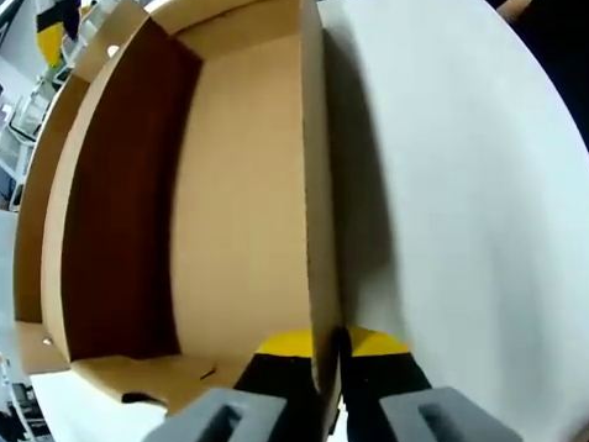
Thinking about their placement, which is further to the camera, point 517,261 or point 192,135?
point 192,135

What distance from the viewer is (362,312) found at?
146 mm

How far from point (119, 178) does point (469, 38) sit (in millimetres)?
332

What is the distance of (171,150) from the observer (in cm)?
21.8

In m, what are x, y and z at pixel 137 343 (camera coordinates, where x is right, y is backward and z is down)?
(-0.127, -0.162, 0.096)

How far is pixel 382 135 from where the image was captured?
0.165 m

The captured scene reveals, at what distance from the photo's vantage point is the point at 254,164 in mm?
185

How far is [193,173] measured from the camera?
203mm

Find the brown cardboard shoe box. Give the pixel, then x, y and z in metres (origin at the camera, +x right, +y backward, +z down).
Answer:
(235, 174), at (-0.044, -0.188, -0.034)

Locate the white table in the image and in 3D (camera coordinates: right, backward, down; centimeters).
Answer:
(469, 199), at (11.1, -13.8, -1.3)

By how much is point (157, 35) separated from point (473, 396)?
398 millimetres

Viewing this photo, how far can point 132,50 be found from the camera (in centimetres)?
16.4

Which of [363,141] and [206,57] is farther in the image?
[206,57]

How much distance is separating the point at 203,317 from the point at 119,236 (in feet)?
0.294

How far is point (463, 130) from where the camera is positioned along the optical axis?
14.8cm

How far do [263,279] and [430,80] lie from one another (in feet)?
0.637

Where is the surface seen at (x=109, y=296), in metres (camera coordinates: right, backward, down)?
(-0.136, -0.148, 0.055)

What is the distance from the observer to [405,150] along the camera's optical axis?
6.23 inches

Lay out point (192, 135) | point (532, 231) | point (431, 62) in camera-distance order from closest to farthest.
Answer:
point (532, 231)
point (431, 62)
point (192, 135)
